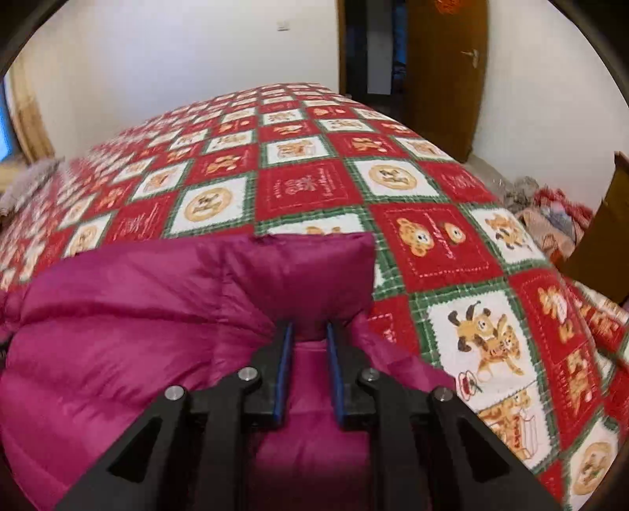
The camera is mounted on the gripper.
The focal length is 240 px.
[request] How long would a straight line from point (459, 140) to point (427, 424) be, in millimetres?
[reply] I'd say 2052 millimetres.
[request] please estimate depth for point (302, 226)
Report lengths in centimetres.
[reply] Point (302, 226) sits about 17.6 centimetres away.
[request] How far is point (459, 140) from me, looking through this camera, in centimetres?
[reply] The depth is 140.7 centimetres.
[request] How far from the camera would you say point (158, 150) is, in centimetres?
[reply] Somewhere near 35.7 centimetres.
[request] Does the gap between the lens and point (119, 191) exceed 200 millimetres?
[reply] yes
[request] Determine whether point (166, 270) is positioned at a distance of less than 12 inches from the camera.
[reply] yes
